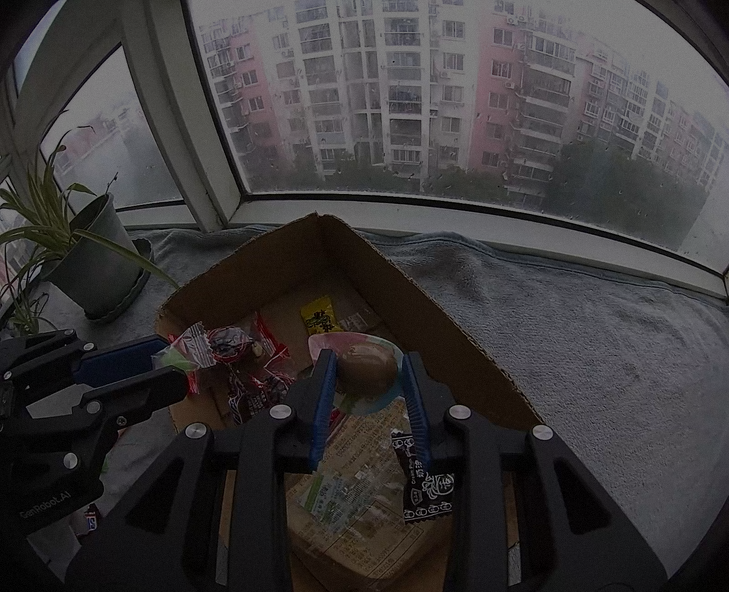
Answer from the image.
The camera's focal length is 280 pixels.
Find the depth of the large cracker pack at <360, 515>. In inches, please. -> 4.2 inches
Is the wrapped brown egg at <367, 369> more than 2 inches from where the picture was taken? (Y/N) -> Y
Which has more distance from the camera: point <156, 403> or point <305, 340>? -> Point <305, 340>
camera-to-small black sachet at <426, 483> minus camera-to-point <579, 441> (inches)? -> -1.5 inches
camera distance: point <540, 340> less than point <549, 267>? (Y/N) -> Y
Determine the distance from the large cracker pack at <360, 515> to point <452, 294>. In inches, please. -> 7.5 inches
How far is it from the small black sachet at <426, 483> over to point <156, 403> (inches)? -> 5.0 inches
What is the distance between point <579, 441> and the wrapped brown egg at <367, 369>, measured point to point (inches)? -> 7.4 inches
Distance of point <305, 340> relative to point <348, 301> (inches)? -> 2.0 inches
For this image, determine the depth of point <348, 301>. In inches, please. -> 9.4 inches
